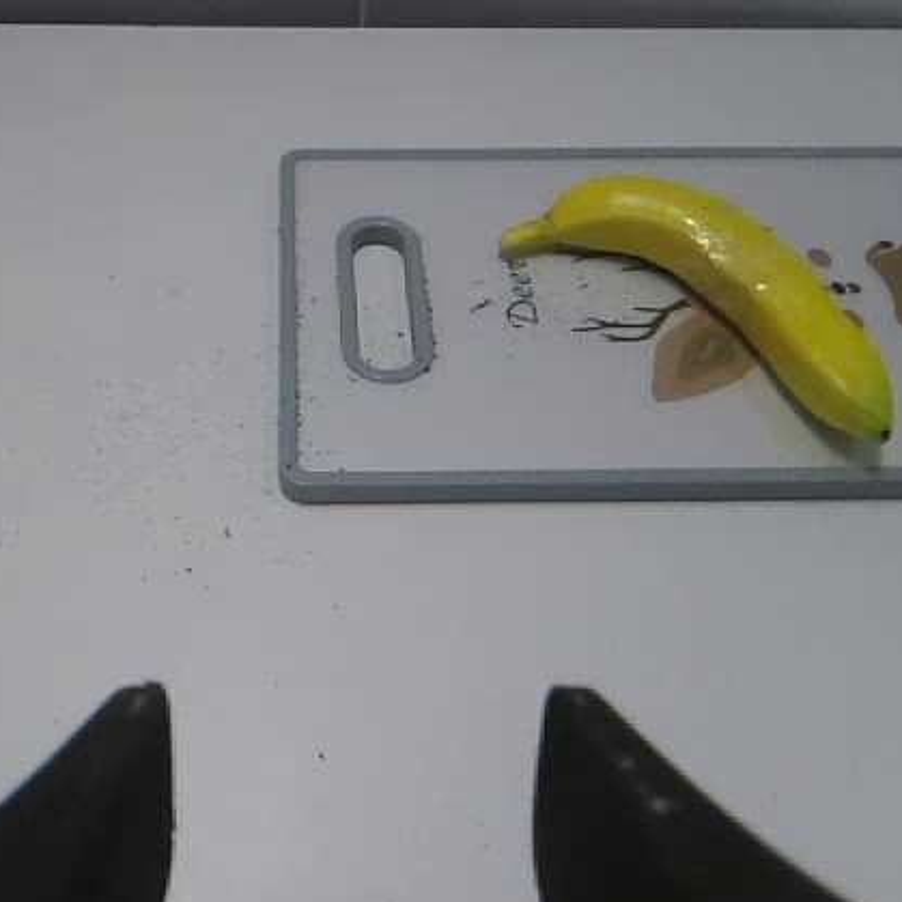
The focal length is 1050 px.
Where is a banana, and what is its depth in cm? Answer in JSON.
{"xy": [677, 227], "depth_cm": 47.6}
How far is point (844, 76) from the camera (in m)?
0.606
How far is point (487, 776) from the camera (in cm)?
34.8
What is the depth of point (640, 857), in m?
0.085
